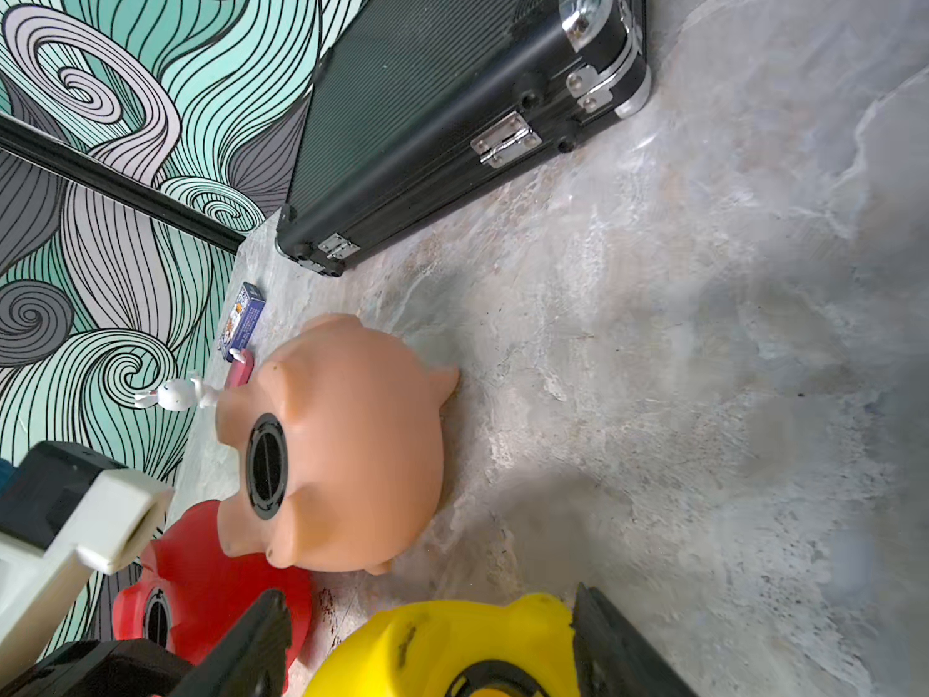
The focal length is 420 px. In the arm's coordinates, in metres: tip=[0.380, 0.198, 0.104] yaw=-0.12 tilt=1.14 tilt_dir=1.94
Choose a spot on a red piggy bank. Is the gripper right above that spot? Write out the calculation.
Red piggy bank: at (211, 585)
Going straight down, the gripper lands at: (611, 608)
Error right in the image ≈ -0.200 m
Error up in the image ≈ 0.007 m
Image right, in the arm's axes = (cos(yaw), sin(yaw)) = (cos(-0.12), sin(-0.12)) = (0.993, -0.120)
Image up, in the arm's axes = (-sin(yaw), cos(yaw)) = (0.120, 0.993)
Move = error right × image right + error up × image up = -0.200 × (0.993, -0.120) + 0.007 × (0.120, 0.993) = (-0.198, 0.031) m
Target = tip + move = (0.380, 0.198) + (-0.198, 0.031) = (0.182, 0.229) m
Distance to move = √((-0.198)² + 0.031²) = 0.200 m
Lined up (within 0.02 m)? 0.200 ≥ 0.02, so no
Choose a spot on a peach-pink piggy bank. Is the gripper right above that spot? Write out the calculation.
Peach-pink piggy bank: at (361, 442)
Going straight down, the gripper lands at: (611, 608)
Error right in the image ≈ -0.061 m
Error up in the image ≈ 0.056 m
Image right, in the arm's axes = (cos(yaw), sin(yaw)) = (cos(-0.12), sin(-0.12)) = (0.993, -0.120)
Image up, in the arm's axes = (-sin(yaw), cos(yaw)) = (0.120, 0.993)
Move = error right × image right + error up × image up = -0.061 × (0.993, -0.120) + 0.056 × (0.120, 0.993) = (-0.054, 0.063) m
Target = tip + move = (0.380, 0.198) + (-0.054, 0.063) = (0.326, 0.261) m
Distance to move = √((-0.054)² + 0.063²) = 0.083 m
Lined up (within 0.02 m)? 0.083 ≥ 0.02, so no
